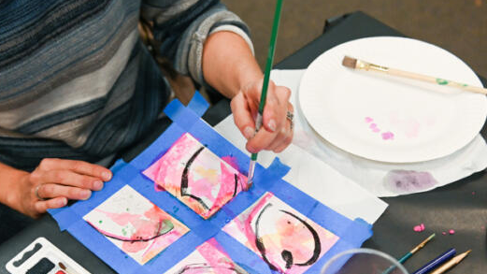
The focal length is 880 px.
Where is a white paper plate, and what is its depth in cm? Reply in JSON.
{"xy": [392, 102], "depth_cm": 99.7}
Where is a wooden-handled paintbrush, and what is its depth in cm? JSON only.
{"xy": [411, 76], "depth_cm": 101.0}
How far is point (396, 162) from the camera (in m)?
0.947
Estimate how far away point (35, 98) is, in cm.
101.4
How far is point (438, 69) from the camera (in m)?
1.021
